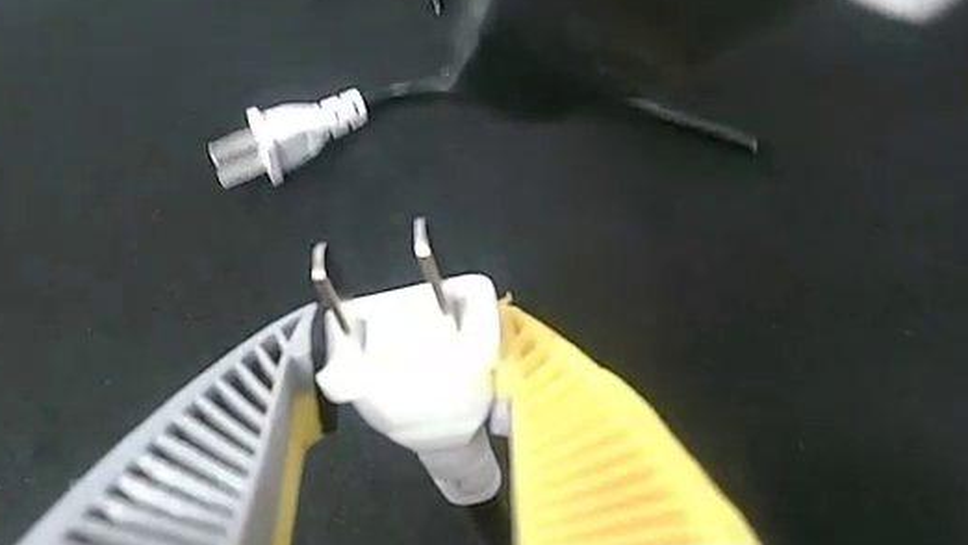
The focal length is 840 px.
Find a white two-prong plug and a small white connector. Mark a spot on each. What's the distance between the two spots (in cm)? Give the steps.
White two-prong plug: at (412, 351), depth ≈ 11.0 cm
Small white connector: at (280, 138), depth ≈ 26.8 cm
Offset in the image plane ≈ 5.3 cm
Depth offset = 26.8 − 11.0 = 15.8 cm
Total distance = √(offset in the image plane² + depth offset²) = √(5.3² + 15.8²) = 16.7 cm
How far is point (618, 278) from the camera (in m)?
0.223
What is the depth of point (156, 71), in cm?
34.1
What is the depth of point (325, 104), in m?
0.279
